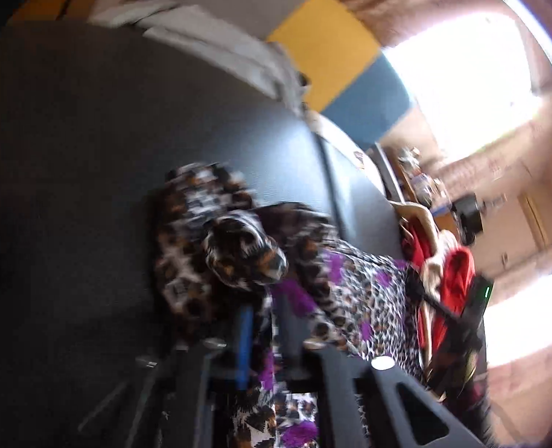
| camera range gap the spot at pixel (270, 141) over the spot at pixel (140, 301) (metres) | 0.170 |
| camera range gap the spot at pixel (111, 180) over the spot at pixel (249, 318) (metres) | 0.031 |
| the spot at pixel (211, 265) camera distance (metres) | 0.107 |
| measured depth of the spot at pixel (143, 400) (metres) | 0.042 |
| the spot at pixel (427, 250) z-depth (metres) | 0.518 |
